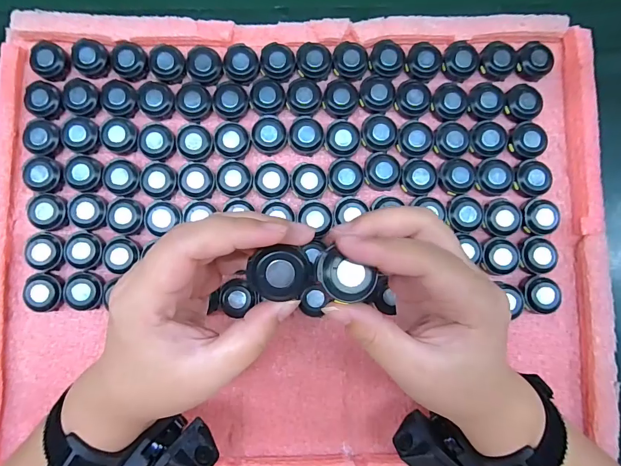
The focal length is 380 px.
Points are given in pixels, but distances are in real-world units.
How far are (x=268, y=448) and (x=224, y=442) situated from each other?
3.5cm

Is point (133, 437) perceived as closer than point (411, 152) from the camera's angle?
Yes

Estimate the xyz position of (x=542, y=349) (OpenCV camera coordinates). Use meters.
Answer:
(0.188, 0.095, 0.315)

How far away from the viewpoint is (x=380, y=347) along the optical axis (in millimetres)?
187

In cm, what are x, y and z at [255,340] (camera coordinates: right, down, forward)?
(-2.6, 5.1, 18.0)

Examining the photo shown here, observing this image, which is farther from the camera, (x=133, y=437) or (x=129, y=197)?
(x=129, y=197)

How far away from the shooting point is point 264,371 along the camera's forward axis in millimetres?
305

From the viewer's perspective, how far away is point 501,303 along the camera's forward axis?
0.186 m

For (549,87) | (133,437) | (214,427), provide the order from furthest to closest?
(549,87), (214,427), (133,437)

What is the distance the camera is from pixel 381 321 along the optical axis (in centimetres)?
18.8

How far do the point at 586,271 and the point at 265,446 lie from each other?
0.957 feet

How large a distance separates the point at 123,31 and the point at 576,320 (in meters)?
0.443

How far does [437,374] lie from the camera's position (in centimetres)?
18.6

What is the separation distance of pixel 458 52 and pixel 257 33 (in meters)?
0.170

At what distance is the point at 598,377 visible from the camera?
304 millimetres

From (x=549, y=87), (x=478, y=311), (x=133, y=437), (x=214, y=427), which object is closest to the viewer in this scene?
(x=478, y=311)

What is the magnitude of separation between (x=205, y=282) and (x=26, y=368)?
0.208 m

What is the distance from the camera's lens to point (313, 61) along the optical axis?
315 millimetres

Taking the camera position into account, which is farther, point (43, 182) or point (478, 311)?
point (43, 182)

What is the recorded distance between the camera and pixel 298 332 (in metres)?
0.310

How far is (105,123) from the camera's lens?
0.307 m

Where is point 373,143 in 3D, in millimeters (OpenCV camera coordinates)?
(51, -73, 314)

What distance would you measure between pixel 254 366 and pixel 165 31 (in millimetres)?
286
